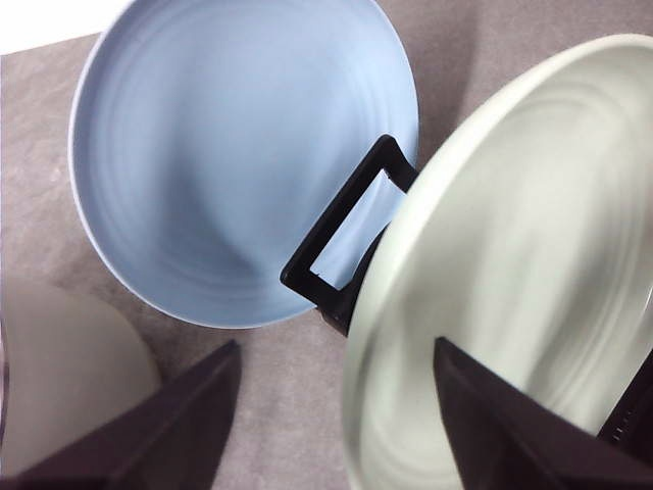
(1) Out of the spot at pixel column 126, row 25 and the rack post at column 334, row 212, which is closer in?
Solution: It looks like the spot at pixel column 126, row 25 is nearer.
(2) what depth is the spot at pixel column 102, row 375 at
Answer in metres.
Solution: 0.281m or so.
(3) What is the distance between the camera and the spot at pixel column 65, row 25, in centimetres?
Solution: It's about 58.3cm away.
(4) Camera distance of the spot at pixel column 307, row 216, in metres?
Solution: Approximately 0.286m.
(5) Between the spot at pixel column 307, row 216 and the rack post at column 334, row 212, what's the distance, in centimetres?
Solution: 3.2cm
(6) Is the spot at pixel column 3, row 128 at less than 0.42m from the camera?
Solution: no
